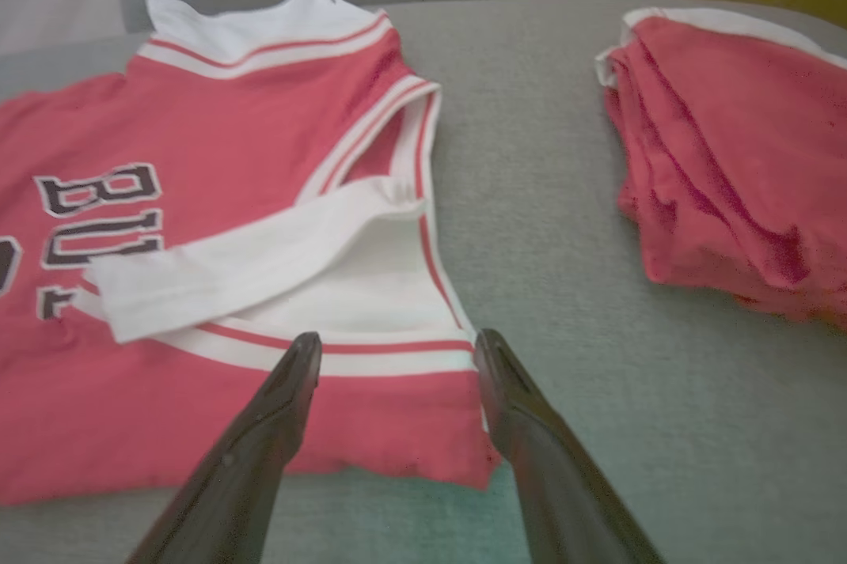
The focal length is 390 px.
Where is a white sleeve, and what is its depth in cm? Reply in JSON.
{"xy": [177, 288], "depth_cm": 15.5}
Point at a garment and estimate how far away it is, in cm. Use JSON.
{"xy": [222, 165], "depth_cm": 19.9}
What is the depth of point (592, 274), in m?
0.167
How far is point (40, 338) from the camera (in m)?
0.158
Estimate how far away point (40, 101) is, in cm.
22.9
